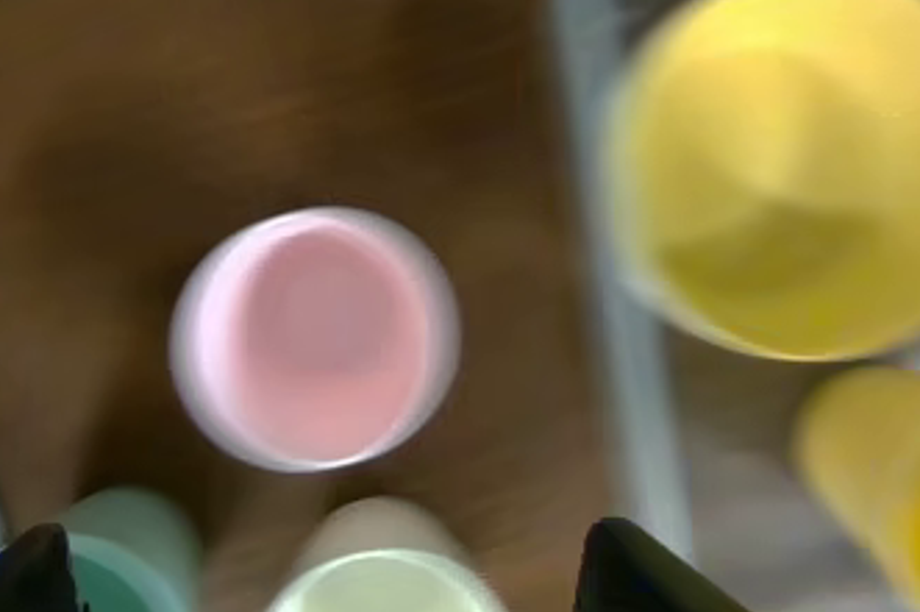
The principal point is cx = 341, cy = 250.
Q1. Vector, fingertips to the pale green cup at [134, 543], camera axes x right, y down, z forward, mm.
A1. (-64, 59, 191)

